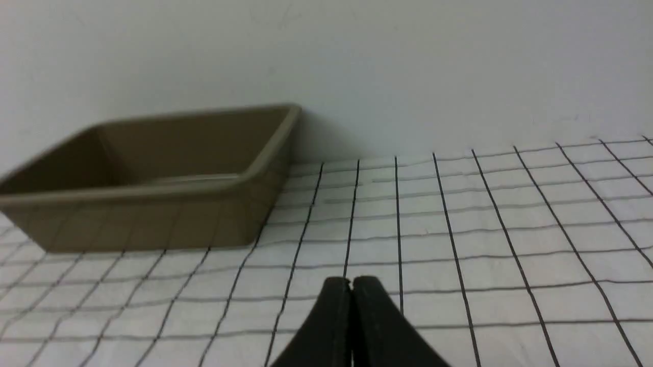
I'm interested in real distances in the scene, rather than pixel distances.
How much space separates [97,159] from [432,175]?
0.44m

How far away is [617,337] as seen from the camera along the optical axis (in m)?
0.31

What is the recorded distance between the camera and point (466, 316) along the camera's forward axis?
349mm

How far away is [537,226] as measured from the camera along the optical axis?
1.462 feet

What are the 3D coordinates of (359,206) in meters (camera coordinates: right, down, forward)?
(0.038, 0.020, 0.520)

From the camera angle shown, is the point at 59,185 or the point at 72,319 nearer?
the point at 72,319

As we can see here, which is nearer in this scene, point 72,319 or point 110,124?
point 72,319

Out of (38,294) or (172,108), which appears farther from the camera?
(172,108)

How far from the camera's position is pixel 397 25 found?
21.47 inches

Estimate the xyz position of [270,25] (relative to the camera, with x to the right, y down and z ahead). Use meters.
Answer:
(-0.068, -0.196, 0.559)

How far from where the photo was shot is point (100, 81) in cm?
62.0

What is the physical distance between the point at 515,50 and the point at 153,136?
474 mm

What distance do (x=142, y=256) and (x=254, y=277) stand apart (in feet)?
0.45

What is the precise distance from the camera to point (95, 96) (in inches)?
24.91

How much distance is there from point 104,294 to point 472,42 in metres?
0.48

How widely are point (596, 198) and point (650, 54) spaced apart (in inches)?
8.04

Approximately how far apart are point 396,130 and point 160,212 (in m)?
0.32

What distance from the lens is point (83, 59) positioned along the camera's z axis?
60.5 cm

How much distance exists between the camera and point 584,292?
0.36 meters

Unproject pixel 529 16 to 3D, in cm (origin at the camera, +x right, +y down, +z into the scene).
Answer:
(23.1, -19.6, 52.8)

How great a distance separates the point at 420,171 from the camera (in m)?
0.58
